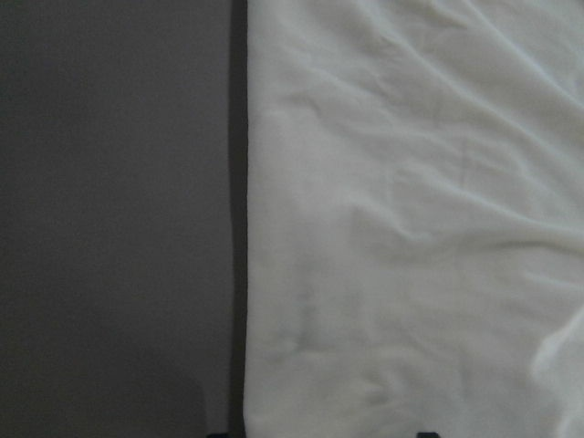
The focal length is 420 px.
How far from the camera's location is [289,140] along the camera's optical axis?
172 millimetres

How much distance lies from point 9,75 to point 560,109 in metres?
0.237

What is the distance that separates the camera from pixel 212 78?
0.571ft

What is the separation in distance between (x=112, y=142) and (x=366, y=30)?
0.118 m

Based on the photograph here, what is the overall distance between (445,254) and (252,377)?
0.300 feet

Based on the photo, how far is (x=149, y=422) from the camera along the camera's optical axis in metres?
0.148

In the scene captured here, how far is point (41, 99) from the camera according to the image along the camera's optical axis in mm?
158

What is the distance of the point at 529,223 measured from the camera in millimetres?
187

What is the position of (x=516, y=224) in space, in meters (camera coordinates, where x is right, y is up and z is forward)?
(0.098, -0.001, 0.186)

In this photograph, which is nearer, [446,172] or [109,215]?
[109,215]

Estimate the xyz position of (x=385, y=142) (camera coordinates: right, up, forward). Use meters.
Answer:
(0.039, 0.033, 0.180)

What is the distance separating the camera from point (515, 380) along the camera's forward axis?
0.174 metres

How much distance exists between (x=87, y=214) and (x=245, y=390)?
86 millimetres

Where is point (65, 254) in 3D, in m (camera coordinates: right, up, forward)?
(-0.081, -0.012, 0.151)

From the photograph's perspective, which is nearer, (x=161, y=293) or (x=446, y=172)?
(x=161, y=293)

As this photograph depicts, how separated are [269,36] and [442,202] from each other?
10.1 cm

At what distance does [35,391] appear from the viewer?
5.59 inches

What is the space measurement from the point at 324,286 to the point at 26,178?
116 mm

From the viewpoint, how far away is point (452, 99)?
0.624 ft

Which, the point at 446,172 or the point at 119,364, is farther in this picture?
the point at 446,172

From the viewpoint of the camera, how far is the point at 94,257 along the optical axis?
6.03 inches
